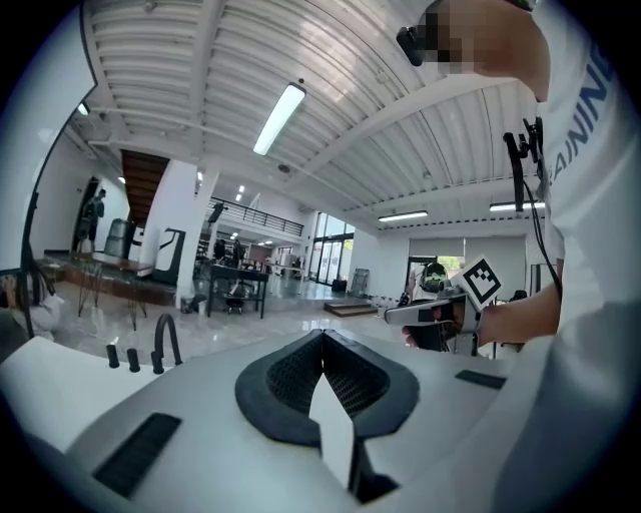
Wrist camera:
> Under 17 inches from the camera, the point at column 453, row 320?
Yes.
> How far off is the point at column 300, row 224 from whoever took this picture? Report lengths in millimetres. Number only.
5507
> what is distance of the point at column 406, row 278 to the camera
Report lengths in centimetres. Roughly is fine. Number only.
462
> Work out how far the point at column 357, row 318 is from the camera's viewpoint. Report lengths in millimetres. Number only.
3768
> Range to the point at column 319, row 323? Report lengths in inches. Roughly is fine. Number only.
120
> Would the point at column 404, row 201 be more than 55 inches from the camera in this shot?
Yes.
